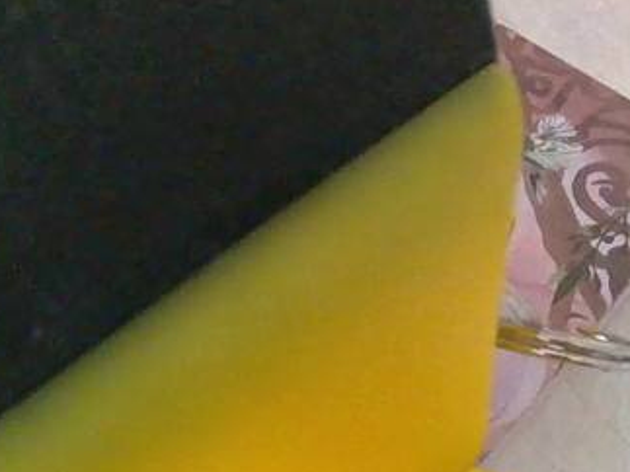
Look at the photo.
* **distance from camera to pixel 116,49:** 1.4 in
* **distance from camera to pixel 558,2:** 18.0 in
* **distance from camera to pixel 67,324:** 1.4 in
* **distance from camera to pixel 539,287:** 10.4 in
